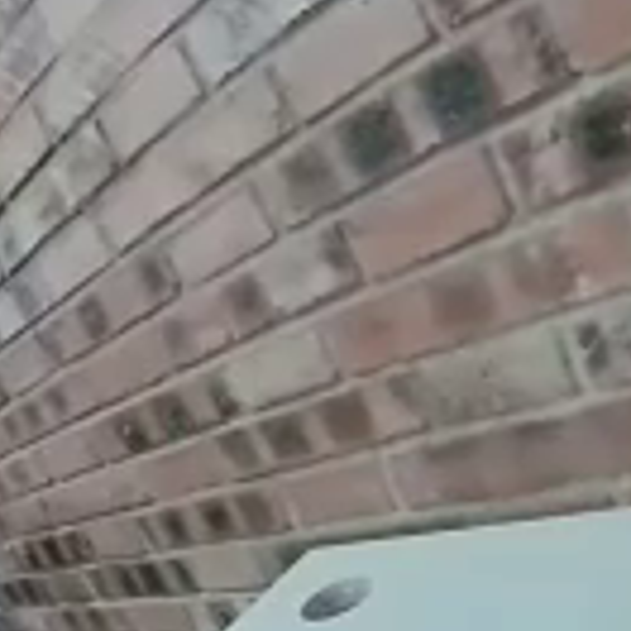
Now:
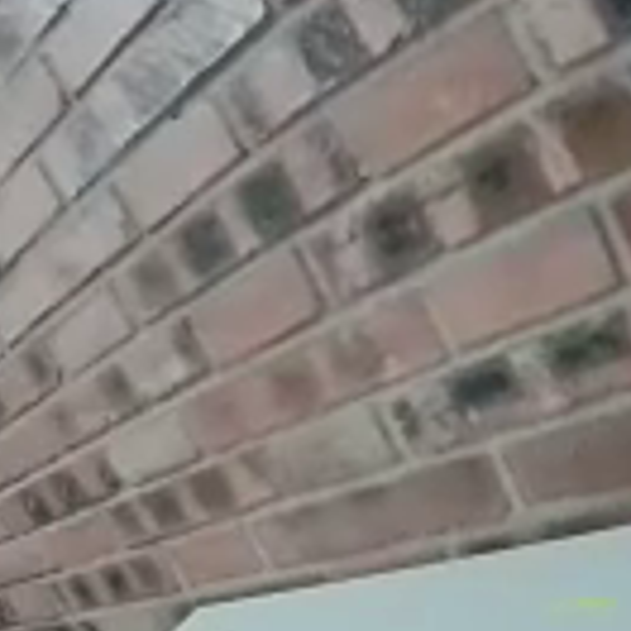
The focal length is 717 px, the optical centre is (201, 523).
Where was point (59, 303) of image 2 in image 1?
[187, 204]
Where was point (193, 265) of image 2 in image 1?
[358, 162]
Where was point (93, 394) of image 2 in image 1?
[216, 307]
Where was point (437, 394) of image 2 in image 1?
out of view
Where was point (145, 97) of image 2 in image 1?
out of view
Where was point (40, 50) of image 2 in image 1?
out of view
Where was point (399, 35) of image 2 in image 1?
out of view
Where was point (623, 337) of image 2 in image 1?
out of view
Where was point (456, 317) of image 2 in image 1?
out of view
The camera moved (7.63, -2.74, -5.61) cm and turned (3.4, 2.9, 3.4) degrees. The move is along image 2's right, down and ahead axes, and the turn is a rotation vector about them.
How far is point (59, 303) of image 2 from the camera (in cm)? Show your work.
Same point in image 1: (187, 204)
Lens distortion: too large to triangulate
Estimated depth ≈ 64.5 cm
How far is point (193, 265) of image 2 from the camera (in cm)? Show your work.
Same point in image 1: (358, 162)
Lens distortion: too large to triangulate
Estimated depth ≈ 53.7 cm
